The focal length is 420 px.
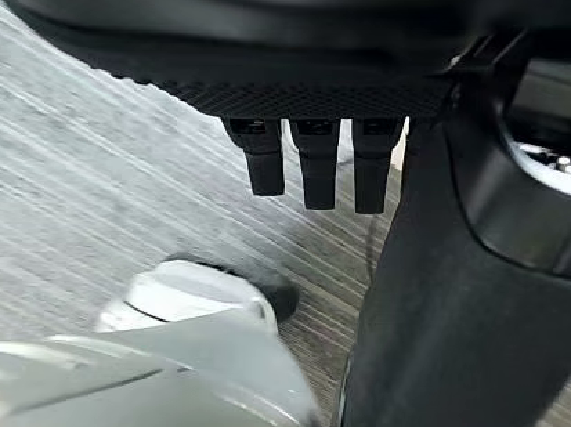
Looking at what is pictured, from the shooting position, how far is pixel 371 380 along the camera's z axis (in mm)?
82

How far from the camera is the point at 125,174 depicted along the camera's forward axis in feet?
2.06

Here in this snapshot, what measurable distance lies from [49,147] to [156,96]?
6.14 inches

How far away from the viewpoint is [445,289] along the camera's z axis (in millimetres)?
62

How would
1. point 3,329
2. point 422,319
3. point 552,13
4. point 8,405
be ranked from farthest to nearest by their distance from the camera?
point 3,329 → point 8,405 → point 422,319 → point 552,13

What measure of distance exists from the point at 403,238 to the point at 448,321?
15 millimetres

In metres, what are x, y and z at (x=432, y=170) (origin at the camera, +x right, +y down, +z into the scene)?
(0.023, -0.007, 0.061)

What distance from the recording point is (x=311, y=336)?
2.126ft

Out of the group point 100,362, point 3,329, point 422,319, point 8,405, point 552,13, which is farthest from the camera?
point 3,329

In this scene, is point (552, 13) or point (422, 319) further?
point (422, 319)

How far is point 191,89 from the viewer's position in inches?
3.07

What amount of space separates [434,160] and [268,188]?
109mm

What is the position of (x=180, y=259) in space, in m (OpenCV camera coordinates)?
(-0.147, 0.065, 0.632)

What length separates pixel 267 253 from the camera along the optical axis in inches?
25.33

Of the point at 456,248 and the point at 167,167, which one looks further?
the point at 167,167

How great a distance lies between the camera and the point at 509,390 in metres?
0.07

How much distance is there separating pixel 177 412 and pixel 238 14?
16.2 cm

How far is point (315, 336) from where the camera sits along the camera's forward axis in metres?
0.65

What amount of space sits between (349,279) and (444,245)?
61.3 cm

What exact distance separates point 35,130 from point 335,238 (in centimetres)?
44.3

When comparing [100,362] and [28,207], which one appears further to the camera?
[28,207]

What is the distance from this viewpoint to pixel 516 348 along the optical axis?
0.202 feet

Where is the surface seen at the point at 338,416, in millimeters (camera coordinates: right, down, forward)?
(13, 49, 103)
